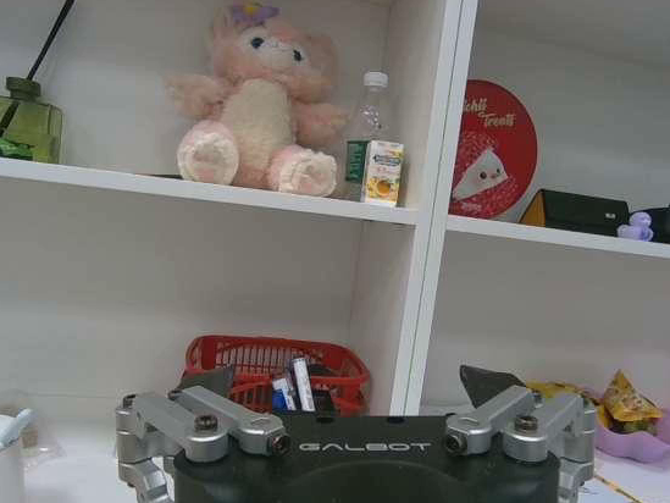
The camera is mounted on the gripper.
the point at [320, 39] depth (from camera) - 0.698 meters
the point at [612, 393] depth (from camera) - 0.790 meters
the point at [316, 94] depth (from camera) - 0.677 meters
